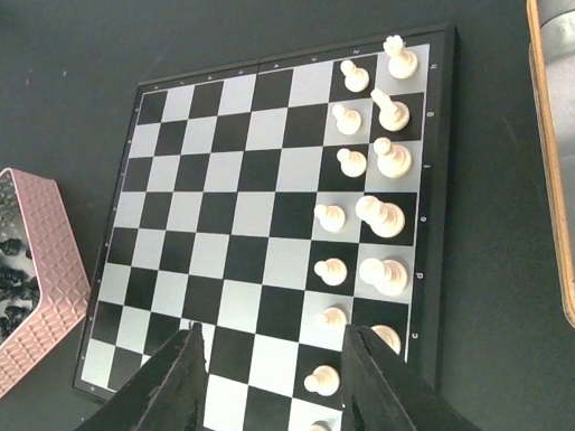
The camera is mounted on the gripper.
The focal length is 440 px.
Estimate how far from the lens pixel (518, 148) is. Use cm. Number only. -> 24.8
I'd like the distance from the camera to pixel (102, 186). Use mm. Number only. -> 419
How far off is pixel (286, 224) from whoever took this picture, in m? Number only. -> 0.290
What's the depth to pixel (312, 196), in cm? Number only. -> 28.5
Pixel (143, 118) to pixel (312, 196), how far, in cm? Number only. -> 19.4
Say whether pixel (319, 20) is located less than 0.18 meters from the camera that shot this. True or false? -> False
